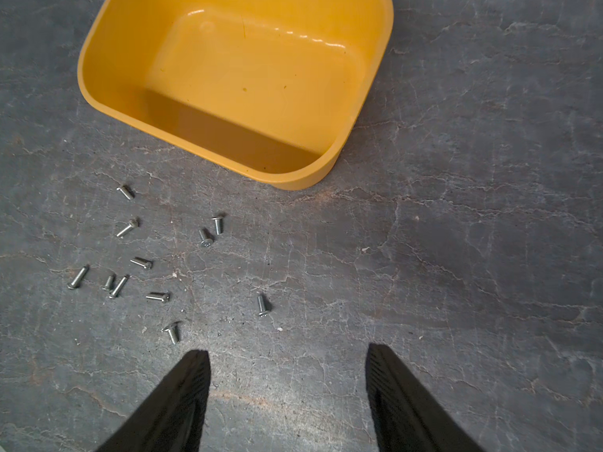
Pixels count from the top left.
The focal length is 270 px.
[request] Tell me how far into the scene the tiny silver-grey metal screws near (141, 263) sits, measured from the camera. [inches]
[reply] The camera is separated from the tiny silver-grey metal screws near (141, 263) by 9.8 inches.
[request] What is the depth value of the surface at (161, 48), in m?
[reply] The z-distance from the camera to the surface at (161, 48) is 0.281 meters.
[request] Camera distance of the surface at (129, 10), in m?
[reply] Looking through the camera, the surface at (129, 10) is about 0.243 meters away.
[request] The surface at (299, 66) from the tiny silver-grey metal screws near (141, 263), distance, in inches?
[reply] The estimated distance from the tiny silver-grey metal screws near (141, 263) to the surface at (299, 66) is 9.2 inches.
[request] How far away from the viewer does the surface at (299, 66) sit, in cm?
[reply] The camera sees the surface at (299, 66) at a depth of 25.4 centimeters.
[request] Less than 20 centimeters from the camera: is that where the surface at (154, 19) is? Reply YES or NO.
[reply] NO
